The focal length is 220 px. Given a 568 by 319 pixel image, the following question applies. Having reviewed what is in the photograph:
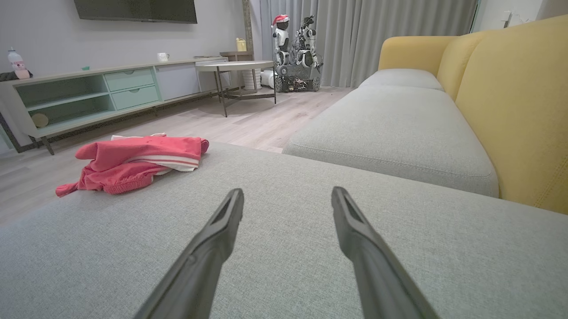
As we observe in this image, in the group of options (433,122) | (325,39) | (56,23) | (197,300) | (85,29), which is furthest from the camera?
(325,39)

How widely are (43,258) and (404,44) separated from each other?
2.992m

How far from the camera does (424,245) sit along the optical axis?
0.244 meters

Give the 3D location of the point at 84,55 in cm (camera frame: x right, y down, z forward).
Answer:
(-168.0, -102.9, 175.4)

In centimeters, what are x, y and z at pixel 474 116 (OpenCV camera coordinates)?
(72.2, -23.2, 80.4)

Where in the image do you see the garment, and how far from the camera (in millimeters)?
(137,162), 385 millimeters

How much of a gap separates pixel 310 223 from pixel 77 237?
0.323m

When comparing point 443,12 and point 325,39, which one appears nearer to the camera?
point 443,12

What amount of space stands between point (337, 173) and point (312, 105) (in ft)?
7.301

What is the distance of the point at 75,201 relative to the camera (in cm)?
36.9

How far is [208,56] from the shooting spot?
2.667m

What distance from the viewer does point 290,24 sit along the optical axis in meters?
3.461

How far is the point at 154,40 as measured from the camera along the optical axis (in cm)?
223.0

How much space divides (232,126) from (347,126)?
1.397 meters

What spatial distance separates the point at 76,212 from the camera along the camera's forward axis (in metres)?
0.340

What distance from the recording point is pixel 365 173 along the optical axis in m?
0.413

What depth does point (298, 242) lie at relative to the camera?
0.844 ft

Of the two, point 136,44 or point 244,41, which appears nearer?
point 136,44
